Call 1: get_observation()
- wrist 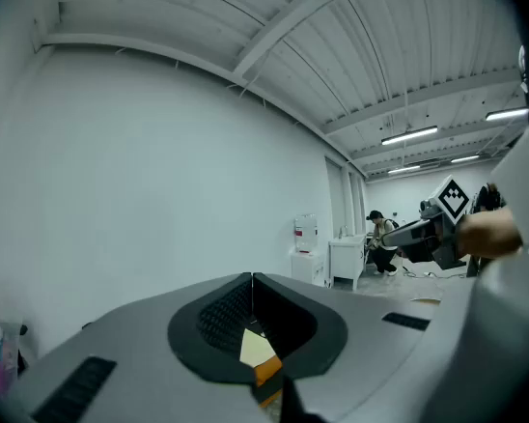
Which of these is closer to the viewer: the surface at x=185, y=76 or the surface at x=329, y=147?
The surface at x=185, y=76

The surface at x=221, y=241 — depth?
1.17 metres

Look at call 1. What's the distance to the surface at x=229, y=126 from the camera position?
1.31 metres

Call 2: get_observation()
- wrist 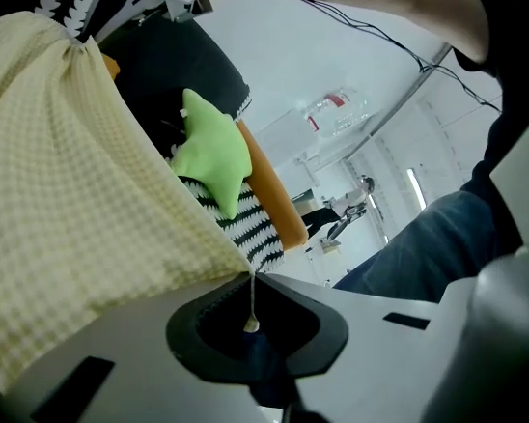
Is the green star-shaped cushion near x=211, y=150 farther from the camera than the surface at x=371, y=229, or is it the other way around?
The surface at x=371, y=229

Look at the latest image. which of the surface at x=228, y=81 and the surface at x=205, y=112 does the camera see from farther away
The surface at x=228, y=81

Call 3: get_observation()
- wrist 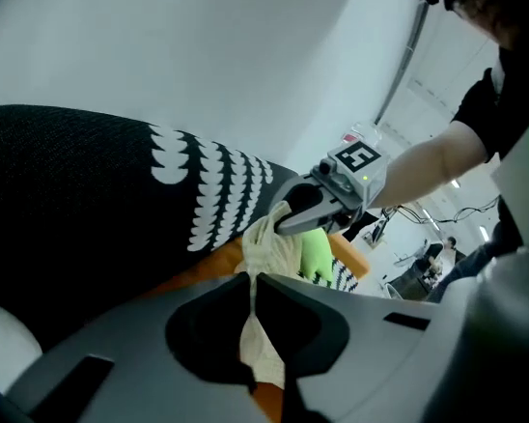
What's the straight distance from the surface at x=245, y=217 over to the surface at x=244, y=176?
0.10 metres

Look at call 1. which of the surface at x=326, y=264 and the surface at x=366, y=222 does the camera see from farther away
The surface at x=366, y=222

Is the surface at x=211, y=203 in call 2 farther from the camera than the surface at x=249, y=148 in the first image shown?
Nope

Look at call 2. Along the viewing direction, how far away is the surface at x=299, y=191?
2.11 metres

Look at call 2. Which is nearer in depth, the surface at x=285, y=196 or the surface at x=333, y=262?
The surface at x=285, y=196

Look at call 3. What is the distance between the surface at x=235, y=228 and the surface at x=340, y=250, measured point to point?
0.68 metres

